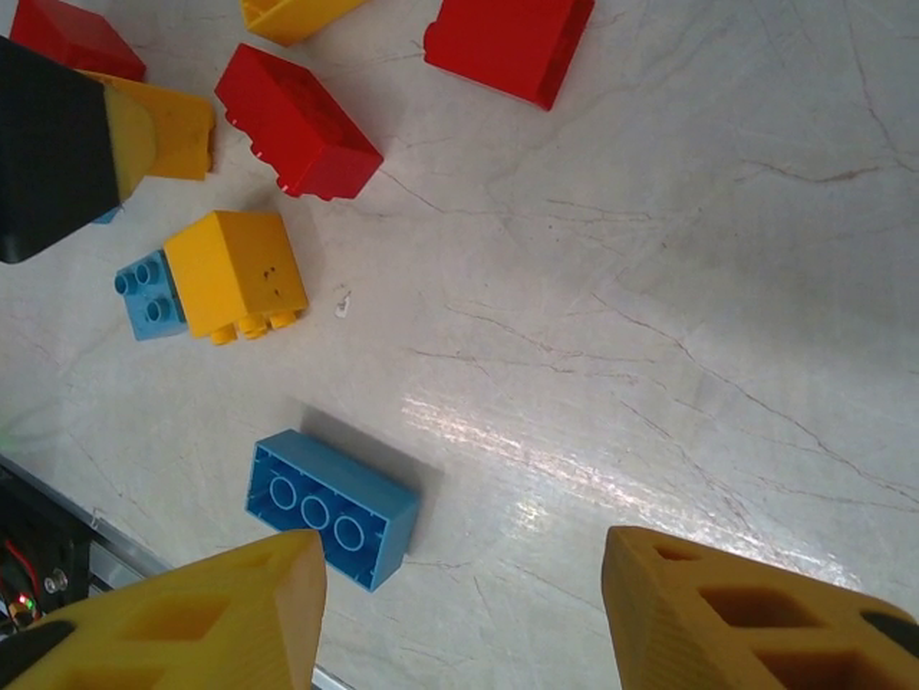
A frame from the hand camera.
Q: Which way is the blue brick from the fingertips, left or right, and how far? Report lengths in cm. Answer in JSON. Use signs: + is right.
A: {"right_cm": -4.6}
Q: Teleop check — nudging the hand 20 centimetres forward, would it still be short of the blue brick? Answer in JSON.
A: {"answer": false}
